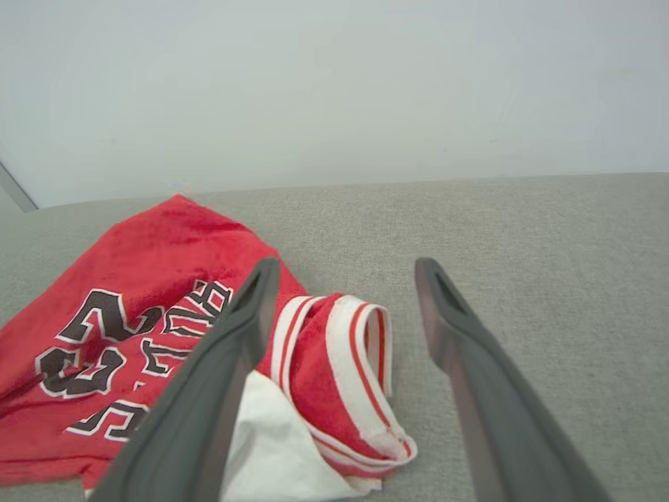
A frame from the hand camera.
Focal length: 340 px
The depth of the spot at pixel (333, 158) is 0.59m.
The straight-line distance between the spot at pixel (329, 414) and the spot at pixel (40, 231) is 0.53m.
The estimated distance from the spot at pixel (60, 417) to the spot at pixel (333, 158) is 0.49m.
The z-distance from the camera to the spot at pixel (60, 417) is 0.23m.
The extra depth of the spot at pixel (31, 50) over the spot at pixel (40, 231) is 0.08m.
